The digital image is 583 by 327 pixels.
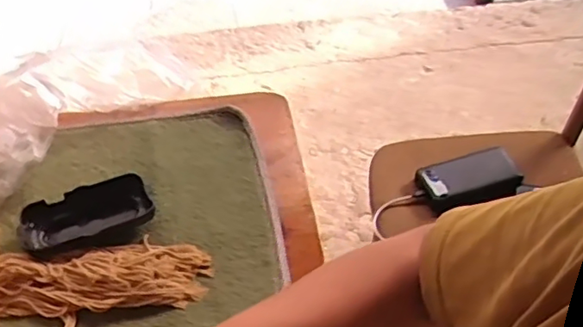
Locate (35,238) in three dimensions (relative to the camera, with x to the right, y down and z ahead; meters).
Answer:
(-0.219, 0.064, 0.507)

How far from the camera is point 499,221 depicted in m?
0.37

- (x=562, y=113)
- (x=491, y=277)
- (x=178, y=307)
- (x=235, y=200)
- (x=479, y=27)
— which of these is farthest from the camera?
(x=479, y=27)

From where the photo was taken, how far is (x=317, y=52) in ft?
5.79

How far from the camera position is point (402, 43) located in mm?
1803

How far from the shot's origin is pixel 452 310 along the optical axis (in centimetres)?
38.9

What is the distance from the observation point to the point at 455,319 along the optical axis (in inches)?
15.26

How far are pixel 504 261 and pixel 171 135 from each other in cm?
35.5

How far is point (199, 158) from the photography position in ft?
1.89

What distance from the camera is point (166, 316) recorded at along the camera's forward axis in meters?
0.47

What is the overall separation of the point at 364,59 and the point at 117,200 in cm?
129.9

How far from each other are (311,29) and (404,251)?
1.46m

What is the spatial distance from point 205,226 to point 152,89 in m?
0.20

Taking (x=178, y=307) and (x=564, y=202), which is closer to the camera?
(x=564, y=202)

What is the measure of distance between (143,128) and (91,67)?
0.08 metres

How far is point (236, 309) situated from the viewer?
483mm

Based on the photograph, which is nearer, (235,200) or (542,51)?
(235,200)

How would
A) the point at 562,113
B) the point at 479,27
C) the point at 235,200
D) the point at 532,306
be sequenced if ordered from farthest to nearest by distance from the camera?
1. the point at 479,27
2. the point at 562,113
3. the point at 235,200
4. the point at 532,306

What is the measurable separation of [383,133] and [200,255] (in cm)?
113.9

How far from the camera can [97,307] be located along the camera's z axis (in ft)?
1.54

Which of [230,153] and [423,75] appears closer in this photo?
[230,153]

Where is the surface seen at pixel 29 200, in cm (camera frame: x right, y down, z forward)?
(-23.9, 3.4, 54.1)

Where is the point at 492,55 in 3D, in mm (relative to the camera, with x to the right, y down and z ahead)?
(591, -319, 1779)
